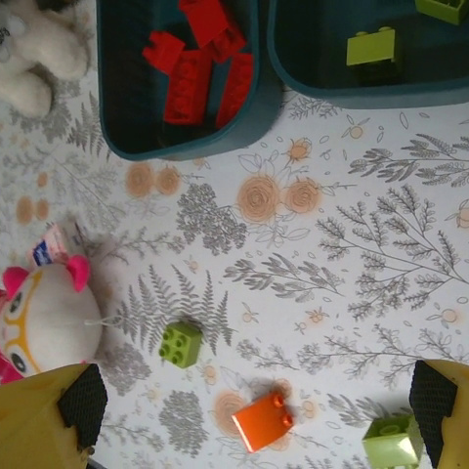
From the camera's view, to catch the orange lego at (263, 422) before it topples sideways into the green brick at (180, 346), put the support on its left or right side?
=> left
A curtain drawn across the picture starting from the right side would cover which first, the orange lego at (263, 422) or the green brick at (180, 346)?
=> the orange lego
